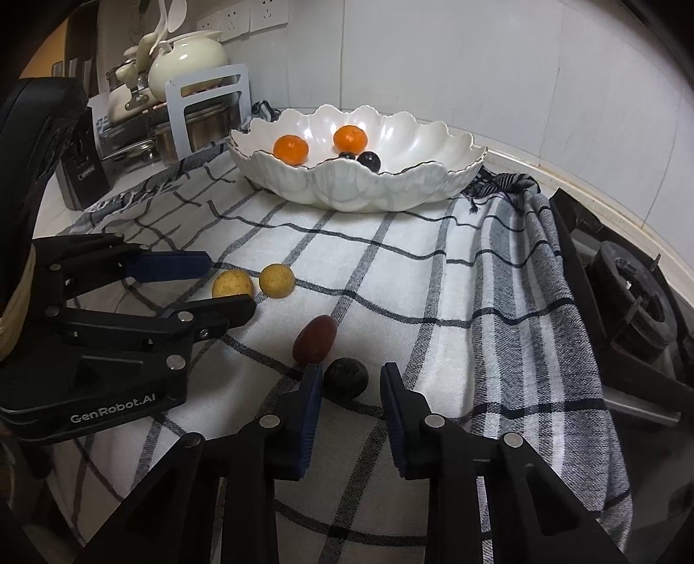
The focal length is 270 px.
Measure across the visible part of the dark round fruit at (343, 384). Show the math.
True size ~ 2.4 cm
Edges: (338, 403), (352, 358)
Apparent size = sqrt((352 - 338)**2 + (403 - 358)**2) = 47 px
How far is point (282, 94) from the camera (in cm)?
38.2
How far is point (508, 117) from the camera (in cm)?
27.6
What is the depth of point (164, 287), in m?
0.171
